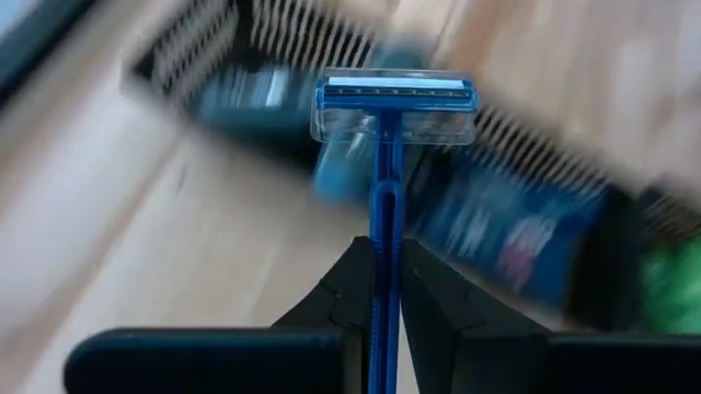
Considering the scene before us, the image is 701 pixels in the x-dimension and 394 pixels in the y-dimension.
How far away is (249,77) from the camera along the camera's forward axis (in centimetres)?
22.4

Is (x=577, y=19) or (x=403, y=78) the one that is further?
(x=577, y=19)

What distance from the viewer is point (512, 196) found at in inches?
8.89

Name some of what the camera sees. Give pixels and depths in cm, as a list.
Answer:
- blue razor [391, 104]: 9.3 cm

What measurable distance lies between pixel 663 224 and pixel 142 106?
383 mm

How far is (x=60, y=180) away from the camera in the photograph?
0.692 feet

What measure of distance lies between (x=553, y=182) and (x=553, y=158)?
0.069 feet

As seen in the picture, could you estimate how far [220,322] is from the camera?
0.210m

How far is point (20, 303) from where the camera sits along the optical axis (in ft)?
0.625

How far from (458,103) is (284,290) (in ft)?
0.553

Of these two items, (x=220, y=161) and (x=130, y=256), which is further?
(x=220, y=161)

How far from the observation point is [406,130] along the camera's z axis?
10.2cm

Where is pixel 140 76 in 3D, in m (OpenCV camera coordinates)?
(-0.114, -0.067, 0.189)

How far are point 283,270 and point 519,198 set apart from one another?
0.516 feet

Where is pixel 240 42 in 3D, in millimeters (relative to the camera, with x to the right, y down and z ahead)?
(-77, -109, 243)

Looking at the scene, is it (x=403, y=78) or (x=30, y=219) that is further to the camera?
(x=30, y=219)

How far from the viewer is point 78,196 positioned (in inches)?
8.29

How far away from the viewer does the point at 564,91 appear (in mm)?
323
